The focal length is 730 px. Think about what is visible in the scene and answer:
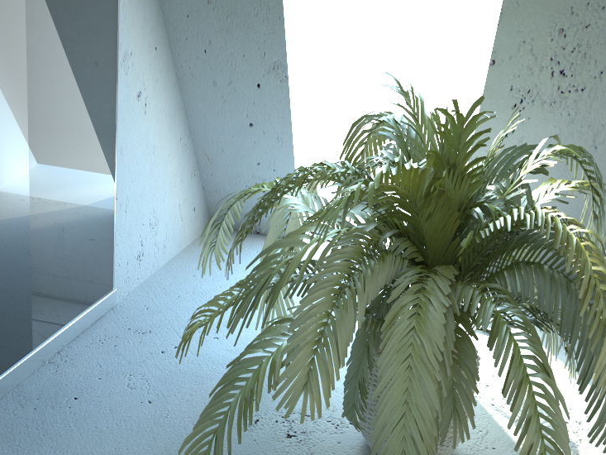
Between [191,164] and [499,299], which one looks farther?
[191,164]

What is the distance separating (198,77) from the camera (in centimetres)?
268

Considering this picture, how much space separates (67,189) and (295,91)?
1.01m

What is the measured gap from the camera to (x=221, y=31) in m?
2.49

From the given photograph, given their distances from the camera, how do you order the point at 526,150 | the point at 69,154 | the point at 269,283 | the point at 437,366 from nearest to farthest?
1. the point at 437,366
2. the point at 269,283
3. the point at 526,150
4. the point at 69,154

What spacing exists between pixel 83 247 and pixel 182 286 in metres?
0.56

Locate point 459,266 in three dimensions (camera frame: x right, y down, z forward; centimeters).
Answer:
(35, 9, 163)

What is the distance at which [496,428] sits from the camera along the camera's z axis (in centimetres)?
194

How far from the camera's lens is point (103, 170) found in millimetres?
2229

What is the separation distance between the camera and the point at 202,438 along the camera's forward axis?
133 centimetres

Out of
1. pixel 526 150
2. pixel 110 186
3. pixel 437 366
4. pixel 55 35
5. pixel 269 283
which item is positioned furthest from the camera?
pixel 110 186

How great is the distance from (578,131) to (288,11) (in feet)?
3.42

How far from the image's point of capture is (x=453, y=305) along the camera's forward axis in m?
1.44

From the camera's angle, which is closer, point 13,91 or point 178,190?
point 13,91

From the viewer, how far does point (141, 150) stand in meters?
2.49

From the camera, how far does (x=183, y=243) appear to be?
10.00 feet

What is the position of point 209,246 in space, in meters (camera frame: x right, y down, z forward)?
(-0.26, 0.05, 2.01)

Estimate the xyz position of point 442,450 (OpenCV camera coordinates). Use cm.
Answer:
(33, 52, 169)

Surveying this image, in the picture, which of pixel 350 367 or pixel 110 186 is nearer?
pixel 350 367

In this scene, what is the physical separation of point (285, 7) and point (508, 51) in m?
0.71

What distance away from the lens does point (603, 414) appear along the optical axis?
1367 millimetres

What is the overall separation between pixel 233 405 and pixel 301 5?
1.70 m

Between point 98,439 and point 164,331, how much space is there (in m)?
0.61
